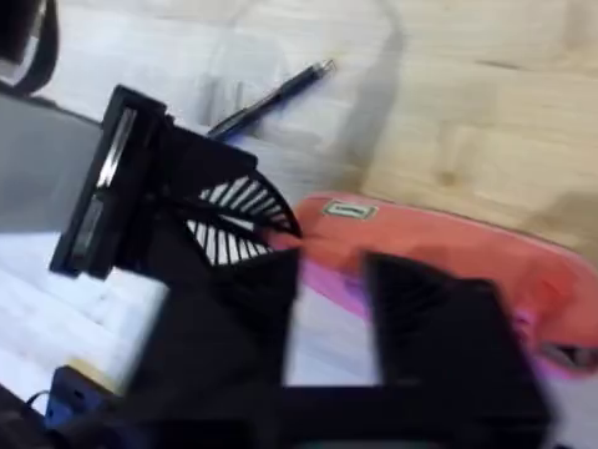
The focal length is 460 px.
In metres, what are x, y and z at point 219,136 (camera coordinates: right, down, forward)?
(-0.070, -0.078, 0.410)

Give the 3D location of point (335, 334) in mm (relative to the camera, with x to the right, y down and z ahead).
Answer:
(30, 88, 366)

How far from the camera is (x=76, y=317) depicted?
512 mm

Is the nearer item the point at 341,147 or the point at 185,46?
the point at 341,147

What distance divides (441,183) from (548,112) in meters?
0.08

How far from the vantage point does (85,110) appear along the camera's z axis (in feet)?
1.66

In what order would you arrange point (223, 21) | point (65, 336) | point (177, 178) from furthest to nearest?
point (65, 336), point (223, 21), point (177, 178)

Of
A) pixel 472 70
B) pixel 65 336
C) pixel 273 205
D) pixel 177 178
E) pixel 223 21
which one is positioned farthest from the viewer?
pixel 65 336

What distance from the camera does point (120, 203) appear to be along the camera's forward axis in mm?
234

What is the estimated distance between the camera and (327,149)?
36.9 centimetres

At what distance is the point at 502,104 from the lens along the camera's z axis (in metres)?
0.30

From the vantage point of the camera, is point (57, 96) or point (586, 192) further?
point (57, 96)

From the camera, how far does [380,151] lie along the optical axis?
0.35 meters

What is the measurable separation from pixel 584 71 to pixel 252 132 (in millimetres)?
257

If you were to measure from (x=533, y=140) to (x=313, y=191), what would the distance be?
0.17 m

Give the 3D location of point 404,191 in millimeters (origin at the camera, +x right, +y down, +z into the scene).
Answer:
(79, -25, 338)

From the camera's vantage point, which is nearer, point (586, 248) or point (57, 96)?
point (586, 248)

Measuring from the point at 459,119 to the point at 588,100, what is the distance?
8.1cm

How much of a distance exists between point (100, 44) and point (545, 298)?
19.28 inches

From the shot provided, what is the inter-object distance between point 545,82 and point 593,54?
0.104 ft

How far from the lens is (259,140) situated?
1.312ft

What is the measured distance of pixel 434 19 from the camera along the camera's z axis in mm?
327

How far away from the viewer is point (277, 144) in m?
0.39
